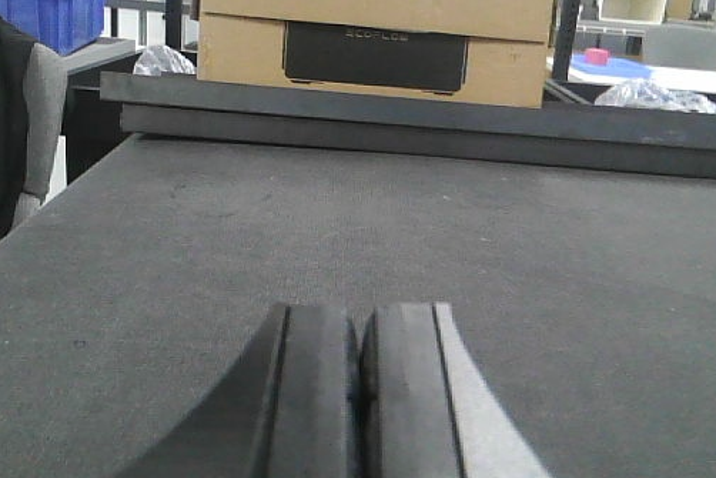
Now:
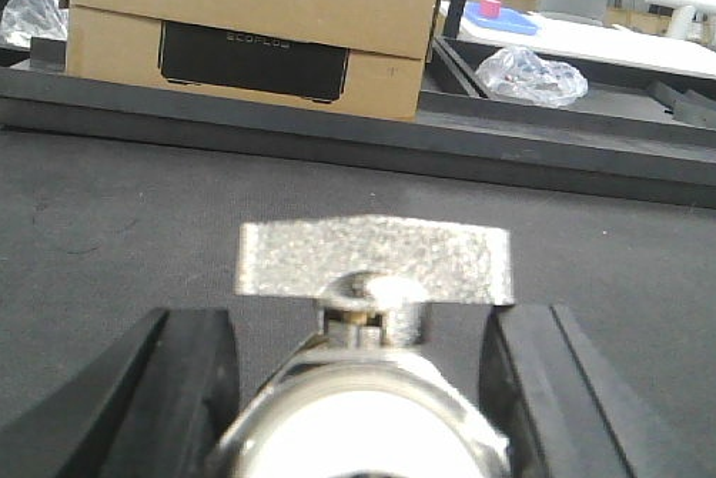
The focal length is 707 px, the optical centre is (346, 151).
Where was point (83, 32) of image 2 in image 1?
[212, 40]
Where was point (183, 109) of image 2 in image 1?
[306, 106]
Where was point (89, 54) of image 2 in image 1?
[218, 62]
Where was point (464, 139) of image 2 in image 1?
[597, 124]
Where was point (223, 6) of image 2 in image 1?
[341, 2]
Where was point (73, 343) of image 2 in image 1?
[219, 276]
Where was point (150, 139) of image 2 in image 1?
[275, 140]
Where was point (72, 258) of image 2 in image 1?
[211, 220]
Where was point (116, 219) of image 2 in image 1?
[250, 194]
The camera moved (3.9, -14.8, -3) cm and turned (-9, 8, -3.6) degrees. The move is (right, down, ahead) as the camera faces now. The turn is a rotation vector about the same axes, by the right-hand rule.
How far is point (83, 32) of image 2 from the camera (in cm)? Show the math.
Same point in image 1: (212, 40)
Lens distortion: small
Corrected for the turn = (212, 40) rotated by (9, -8, 3.6) degrees = (110, -97)
Shift in y = -97 - 32 = -129 px
Pixels from centre = -97 - 151 = -248 px
Depth = (focal length * move down - pixels from centre * move ahead) / shift = (707 * (-14.8) - (-248) * (-3)) / (-129) = (-10463.6 - 744) / (-129) = -11207.6 / (-129) = 86.9 cm
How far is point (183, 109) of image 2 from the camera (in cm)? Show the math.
Same point in image 1: (306, 106)
Lens distortion: small
Corrected for the turn = (306, 106) rotated by (9, -8, 3.6) degrees = (210, -15)
Shift in y = -15 - 109 = -124 px
Pixels from centre = -15 - 151 = -166 px
Depth = (focal length * move down - pixels from centre * move ahead) / shift = (707 * (-14.8) - (-166) * (-3)) / (-124) = (-10463.6 - 498) / (-124) = -10961.6 / (-124) = 88.4 cm
